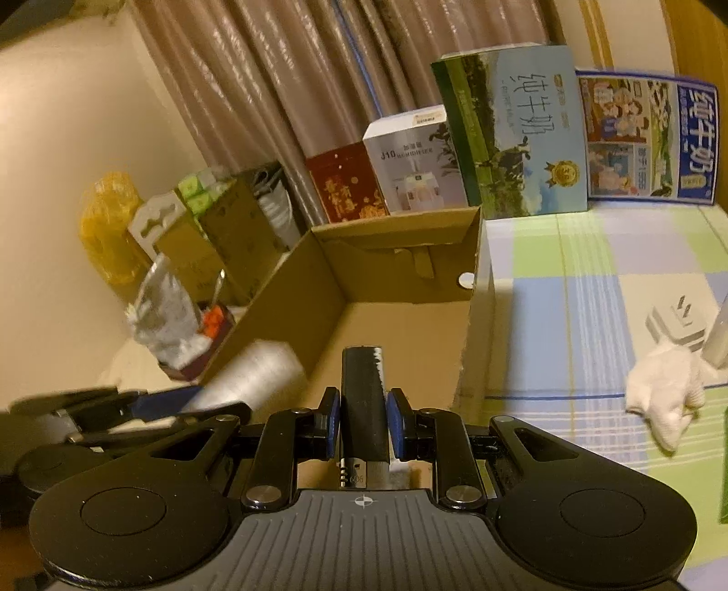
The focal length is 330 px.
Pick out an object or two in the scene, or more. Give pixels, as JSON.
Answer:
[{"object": "white plug adapter", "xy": [678, 325]}, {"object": "crumpled white cloth", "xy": [664, 396]}]

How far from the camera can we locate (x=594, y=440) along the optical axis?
0.778 ft

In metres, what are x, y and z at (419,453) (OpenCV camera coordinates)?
(0.017, 0.041, 0.094)

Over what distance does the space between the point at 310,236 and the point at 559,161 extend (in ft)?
1.262

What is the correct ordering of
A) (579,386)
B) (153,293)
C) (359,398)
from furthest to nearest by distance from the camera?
(153,293) > (579,386) > (359,398)

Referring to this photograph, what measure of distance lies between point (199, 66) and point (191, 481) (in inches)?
76.10

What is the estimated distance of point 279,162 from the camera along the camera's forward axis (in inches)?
58.58

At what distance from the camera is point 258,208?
1346 millimetres

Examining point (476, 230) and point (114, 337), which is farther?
point (114, 337)

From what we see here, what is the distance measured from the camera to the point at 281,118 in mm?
1355

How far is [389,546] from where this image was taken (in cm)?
4.5

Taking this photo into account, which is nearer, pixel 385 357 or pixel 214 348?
pixel 385 357

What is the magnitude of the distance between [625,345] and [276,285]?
1.274 feet

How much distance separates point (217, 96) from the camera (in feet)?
4.511

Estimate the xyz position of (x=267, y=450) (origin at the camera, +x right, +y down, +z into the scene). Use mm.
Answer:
(-22, 32, 73)

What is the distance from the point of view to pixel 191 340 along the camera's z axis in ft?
3.280

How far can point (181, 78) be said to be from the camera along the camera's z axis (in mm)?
1308

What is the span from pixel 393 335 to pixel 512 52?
41.7cm
